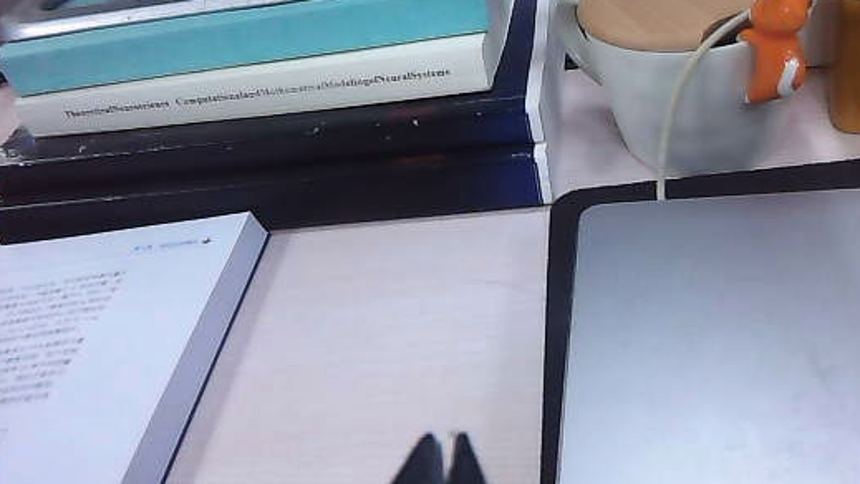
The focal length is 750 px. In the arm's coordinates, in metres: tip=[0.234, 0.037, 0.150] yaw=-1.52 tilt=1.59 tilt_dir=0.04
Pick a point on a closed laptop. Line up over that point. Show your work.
Closed laptop: pixel (802, 360)
Going straight down, the gripper lands: below the image
Offset right in the image: about 0.073 m
Offset up in the image: about 0.102 m
Image right, in the arm's axes = (cos(yaw), sin(yaw)) = (cos(-1.52), sin(-1.52)) = (0.051, -0.999)
Image up, in the arm's axes = (-sin(yaw), cos(yaw)) = (0.999, 0.051)
Move = offset right * image right + offset up * image up = 0.073 * (0.051, -0.999) + 0.102 * (0.999, 0.051) = (0.106, -0.068) m
Goal = tip + move = (0.234, 0.037) + (0.106, -0.068) = (0.340, -0.031) m
Length of the move = sqrt(0.106^2 + (-0.068)^2) = 0.126 m
Lined up before the move (within 0.02 m)? 0.126 >= 0.02, so no
